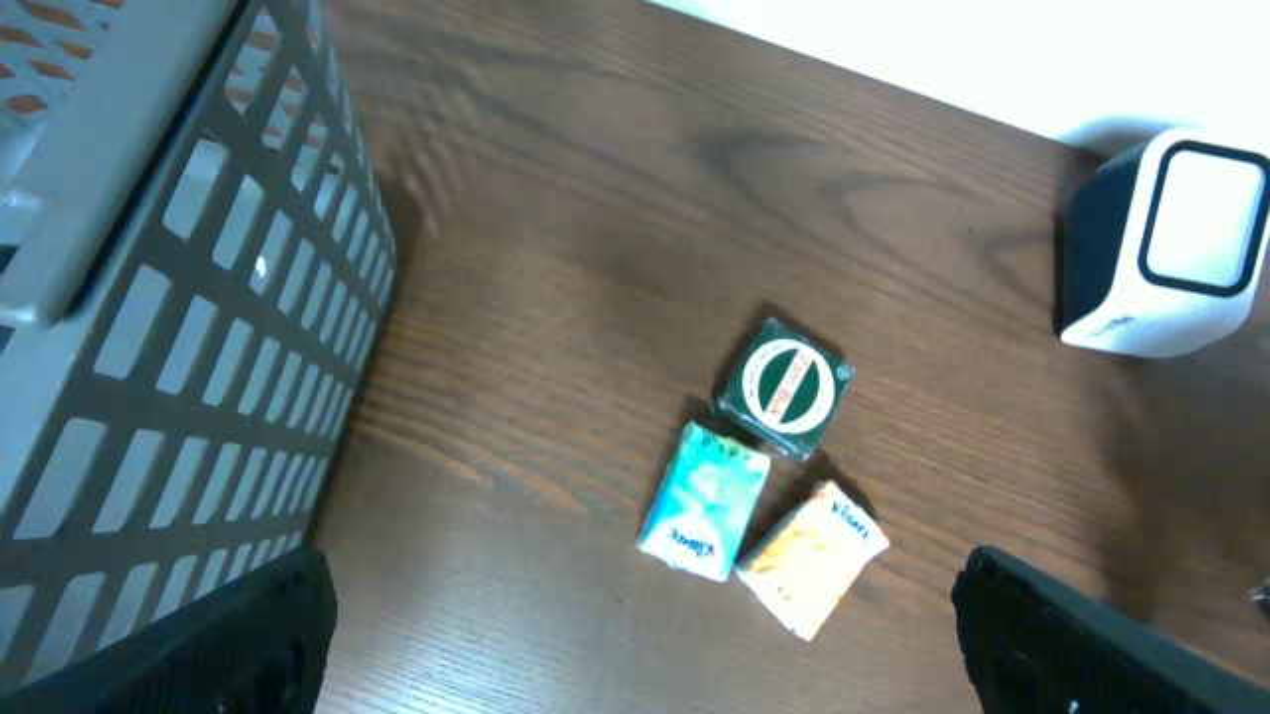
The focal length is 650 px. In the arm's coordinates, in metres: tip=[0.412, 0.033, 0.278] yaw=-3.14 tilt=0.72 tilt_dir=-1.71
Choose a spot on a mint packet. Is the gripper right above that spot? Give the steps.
Mint packet: at (717, 473)
Spot straight below the gripper: (573, 542)
Gap right in the picture ≈ 0.076 m
Gap up in the picture ≈ 0.038 m
Picture right, in the arm's axes = (cos(yaw), sin(yaw)) = (cos(-3.14), sin(-3.14)) = (-1.000, -0.002)
Picture up, in the arm's axes = (-sin(yaw), cos(yaw)) = (0.002, -1.000)
Move = gap right × picture right + gap up × picture up = 0.076 × (-1.000, -0.002) + 0.038 × (0.002, -1.000) = (-0.076, -0.038) m
Goal = tip + move = (0.412, 0.033) + (-0.076, -0.038) = (0.336, -0.005) m
Distance to move = √((-0.076)² + (-0.038)²) = 0.085 m
Lined up (within 0.02 m)? 0.085 ≥ 0.02, so no
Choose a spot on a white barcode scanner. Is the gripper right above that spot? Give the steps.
White barcode scanner: at (1161, 256)
Spot straight below the gripper: (573, 542)
Gap right in the picture ≈ 0.333 m
Gap up in the picture ≈ 0.163 m
Picture right, in the arm's axes = (cos(yaw), sin(yaw)) = (cos(-3.14), sin(-3.14)) = (-1.000, -0.002)
Picture up, in the arm's axes = (-sin(yaw), cos(yaw)) = (0.002, -1.000)
Move = gap right × picture right + gap up × picture up = 0.333 × (-1.000, -0.002) + 0.163 × (0.002, -1.000) = (-0.333, -0.164) m
Goal = tip + move = (0.412, 0.033) + (-0.333, -0.164) = (0.079, -0.131) m
Distance to move = √((-0.333)² + (-0.164)²) = 0.371 m
Lined up (within 0.02 m)? 0.371 ≥ 0.02, so no
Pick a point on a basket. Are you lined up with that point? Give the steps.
Basket: at (201, 244)
Spot straight below the gripper: (573, 542)
Gap right in the picture ≈ -0.106 m
Gap up in the picture ≈ 0.077 m
Picture right, in the arm's axes = (cos(yaw), sin(yaw)) = (cos(-3.14), sin(-3.14)) = (-1.000, -0.002)
Picture up, in the arm's axes = (-sin(yaw), cos(yaw)) = (0.002, -1.000)
Move = gap right × picture right + gap up × picture up = -0.106 × (-1.000, -0.002) + 0.077 × (0.002, -1.000) = (0.106, -0.077) m
Goal = tip + move = (0.412, 0.033) + (0.106, -0.077) = (0.518, -0.044) m
Distance to move = √(0.106² + (-0.077)²) = 0.131 m
Lined up (within 0.02 m)? 0.131 ≥ 0.02, so no
